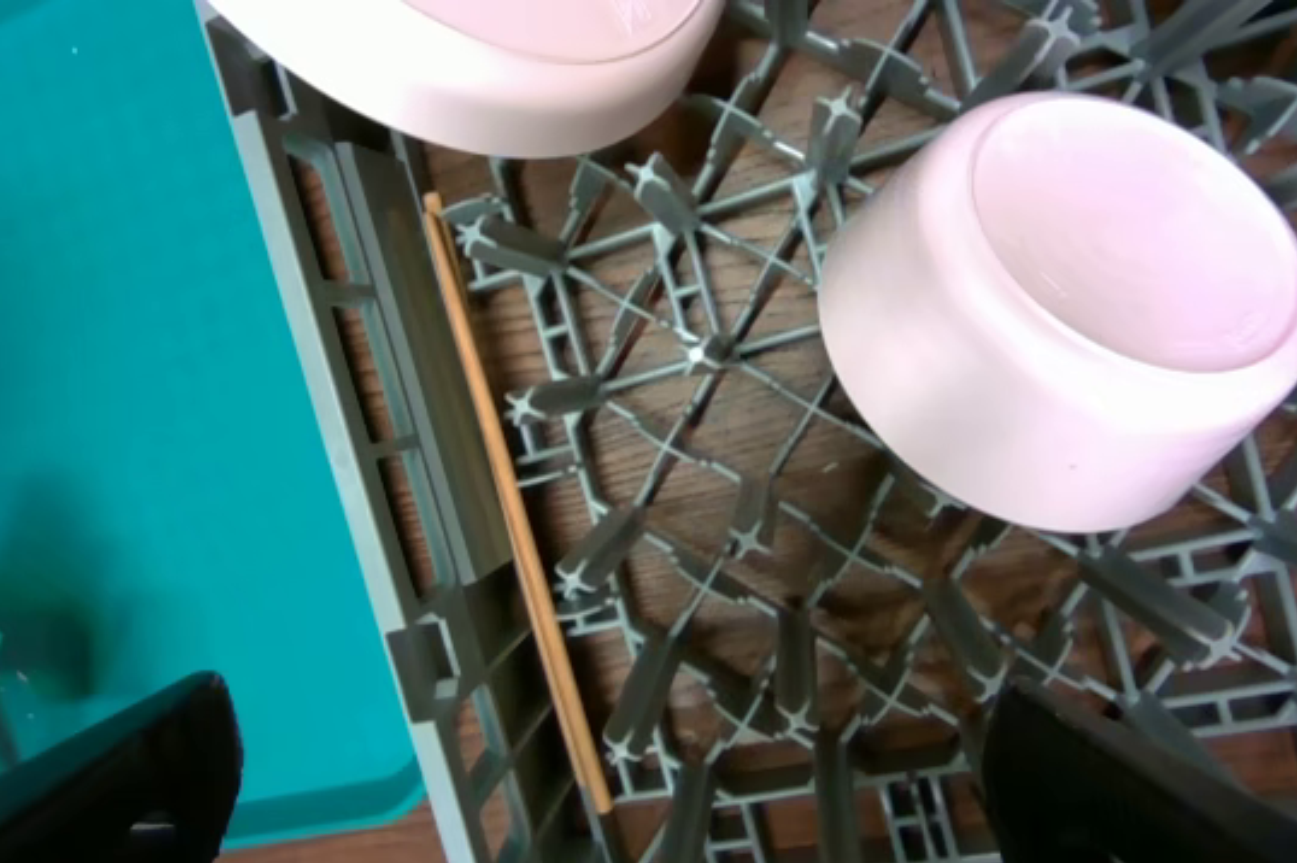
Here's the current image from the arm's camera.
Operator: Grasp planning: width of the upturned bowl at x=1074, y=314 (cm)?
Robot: Around 11cm across.
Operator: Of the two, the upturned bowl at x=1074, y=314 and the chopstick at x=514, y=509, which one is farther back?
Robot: My answer is the chopstick.
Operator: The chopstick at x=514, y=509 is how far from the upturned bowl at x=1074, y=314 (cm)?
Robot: Just about 20cm.
